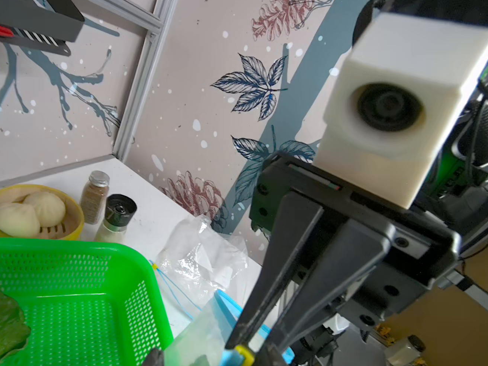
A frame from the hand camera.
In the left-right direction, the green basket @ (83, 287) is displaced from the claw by 9.2 in to the left.
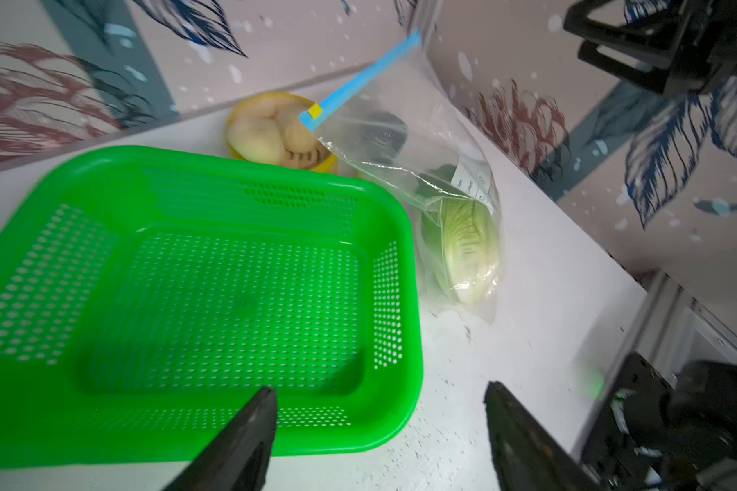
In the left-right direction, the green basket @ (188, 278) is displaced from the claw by 9.2 in to the left.
